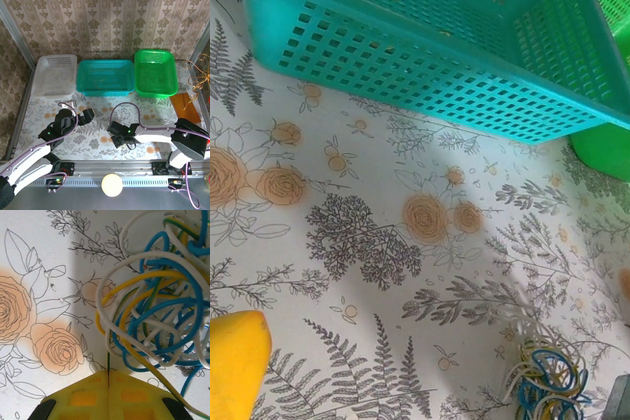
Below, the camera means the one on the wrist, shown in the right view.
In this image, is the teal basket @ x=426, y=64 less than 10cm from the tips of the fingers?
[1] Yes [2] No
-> 2
